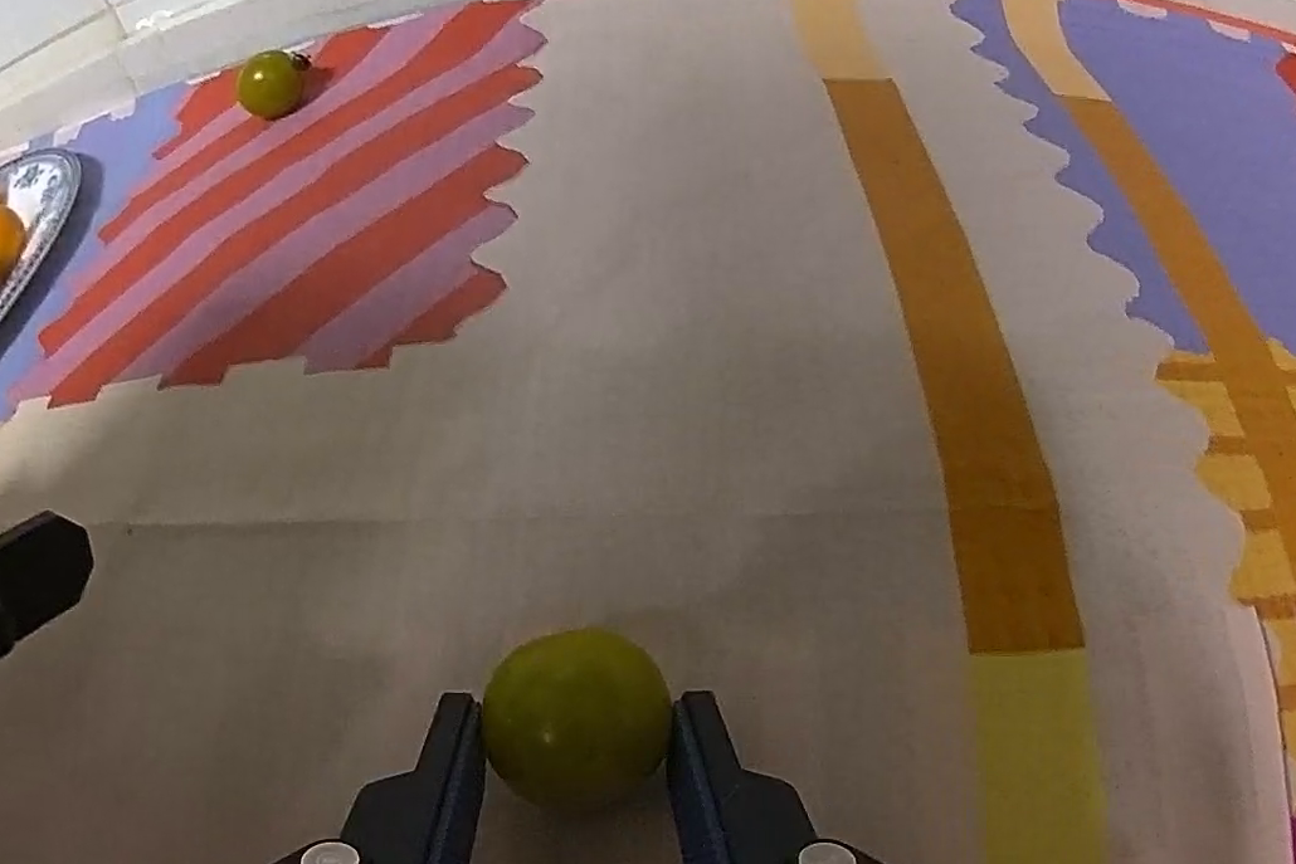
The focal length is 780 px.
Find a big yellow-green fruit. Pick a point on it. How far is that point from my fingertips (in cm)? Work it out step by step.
Where the fingertips would meet: pixel (581, 720), depth ≈ 12.9 cm
Big yellow-green fruit: pixel (574, 711), depth ≈ 10.7 cm
Ahead = object depth - fingertip depth = 10.7 - 12.9 = -2.2 cm
Right of the fingertips ≈ -0.1 cm
Down from the fingertips ≈ -0.8 cm
Straight-line distance = √(ahead² + right² + down²) = √((-2.2)² + (-0.1)² + (-0.8)²) = 2.3 cm
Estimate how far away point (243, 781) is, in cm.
13.8
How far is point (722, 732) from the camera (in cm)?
10.2
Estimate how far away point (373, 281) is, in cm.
20.6
